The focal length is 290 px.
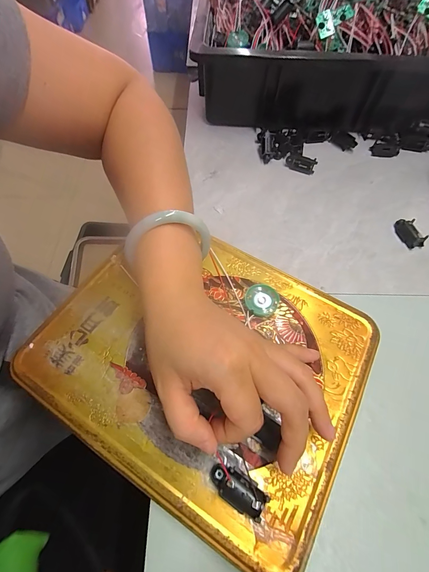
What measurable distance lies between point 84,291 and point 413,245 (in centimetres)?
32.3

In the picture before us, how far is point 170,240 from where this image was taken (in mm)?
213

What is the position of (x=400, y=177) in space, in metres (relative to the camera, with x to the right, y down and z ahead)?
(0.225, -0.132, 0.352)

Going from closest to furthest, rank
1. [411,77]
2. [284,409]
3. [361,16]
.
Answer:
1. [284,409]
2. [411,77]
3. [361,16]

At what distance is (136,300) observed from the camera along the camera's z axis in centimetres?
24.8

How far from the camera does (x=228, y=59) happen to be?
0.308 meters

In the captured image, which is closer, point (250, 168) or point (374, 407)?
point (374, 407)

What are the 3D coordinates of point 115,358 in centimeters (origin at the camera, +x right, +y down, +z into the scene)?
(-7.6, 5.5, 22.2)

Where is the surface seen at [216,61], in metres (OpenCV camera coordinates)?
(0.002, -0.243, 0.310)

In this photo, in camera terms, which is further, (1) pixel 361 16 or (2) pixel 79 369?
(1) pixel 361 16

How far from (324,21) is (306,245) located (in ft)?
0.995

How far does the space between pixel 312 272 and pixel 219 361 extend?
0.538 feet

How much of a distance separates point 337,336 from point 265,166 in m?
0.233

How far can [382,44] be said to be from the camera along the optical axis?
1.209 ft

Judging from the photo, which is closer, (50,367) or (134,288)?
(50,367)

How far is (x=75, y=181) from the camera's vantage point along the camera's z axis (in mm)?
1546

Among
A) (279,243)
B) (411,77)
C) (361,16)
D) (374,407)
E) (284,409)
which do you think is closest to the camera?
(284,409)

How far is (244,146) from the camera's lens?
15.04 inches

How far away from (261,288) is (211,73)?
0.854ft

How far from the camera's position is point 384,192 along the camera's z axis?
0.337 metres

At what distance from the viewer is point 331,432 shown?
17.6cm

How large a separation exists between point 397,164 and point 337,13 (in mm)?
202

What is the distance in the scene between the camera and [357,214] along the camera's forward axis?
31.9 cm
